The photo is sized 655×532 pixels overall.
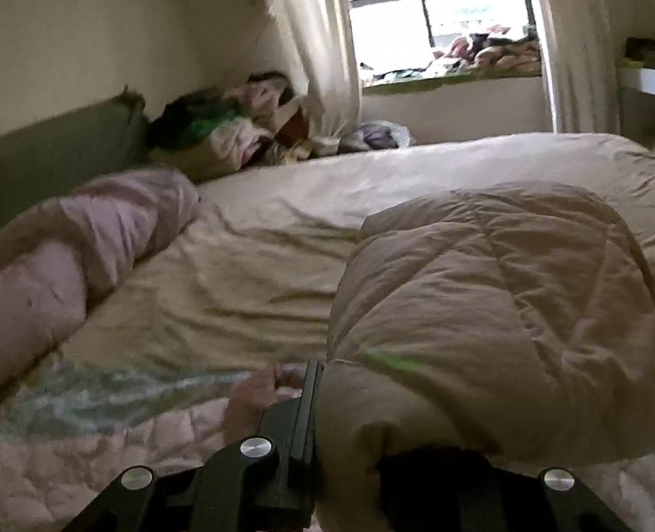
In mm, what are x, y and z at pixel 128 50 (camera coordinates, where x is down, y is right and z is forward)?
(-1314, -1224, 1873)

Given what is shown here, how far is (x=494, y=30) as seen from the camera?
2.08 meters

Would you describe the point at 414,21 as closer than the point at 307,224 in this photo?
No

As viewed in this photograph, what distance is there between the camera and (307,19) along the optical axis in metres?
2.04

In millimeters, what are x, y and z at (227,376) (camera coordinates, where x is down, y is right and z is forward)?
(141, -129, 474)

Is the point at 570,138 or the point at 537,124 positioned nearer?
the point at 570,138

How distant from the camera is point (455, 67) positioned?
219.1 centimetres

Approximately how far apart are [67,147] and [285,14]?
1511 millimetres

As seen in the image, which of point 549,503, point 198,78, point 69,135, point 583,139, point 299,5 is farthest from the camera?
point 198,78

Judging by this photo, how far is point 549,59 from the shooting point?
1.77m

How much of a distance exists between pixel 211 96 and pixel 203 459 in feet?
6.21

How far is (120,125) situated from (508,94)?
7.339ft

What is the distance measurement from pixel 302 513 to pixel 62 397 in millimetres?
666

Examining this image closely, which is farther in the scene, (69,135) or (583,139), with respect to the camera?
(69,135)

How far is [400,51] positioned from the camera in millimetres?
2585

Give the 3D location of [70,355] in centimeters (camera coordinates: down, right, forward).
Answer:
(17.2, -51.7, 63.8)

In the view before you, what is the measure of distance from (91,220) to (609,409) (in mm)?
974

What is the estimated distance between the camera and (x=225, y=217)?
1146mm

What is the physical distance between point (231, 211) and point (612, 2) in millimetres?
2560

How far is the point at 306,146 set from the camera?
2.10 metres

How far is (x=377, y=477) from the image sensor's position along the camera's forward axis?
0.07 m

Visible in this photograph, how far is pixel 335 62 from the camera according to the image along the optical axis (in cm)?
212.8

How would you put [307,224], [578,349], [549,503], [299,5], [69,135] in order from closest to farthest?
[549,503] < [578,349] < [307,224] < [69,135] < [299,5]
